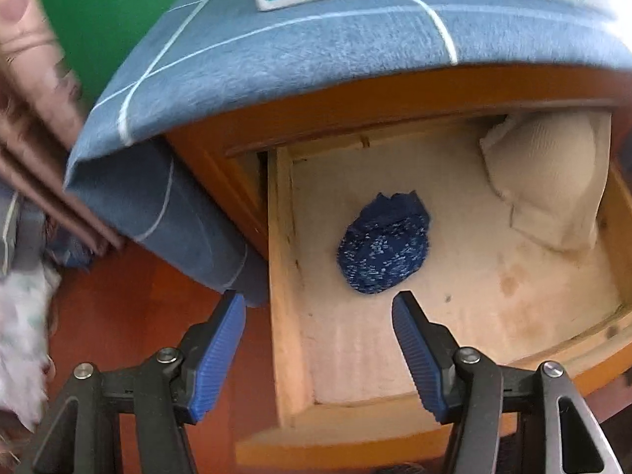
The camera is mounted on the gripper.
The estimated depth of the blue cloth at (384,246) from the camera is 25 cm.
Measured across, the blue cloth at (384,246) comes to 9 cm.
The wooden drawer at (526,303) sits 23 cm from the camera.
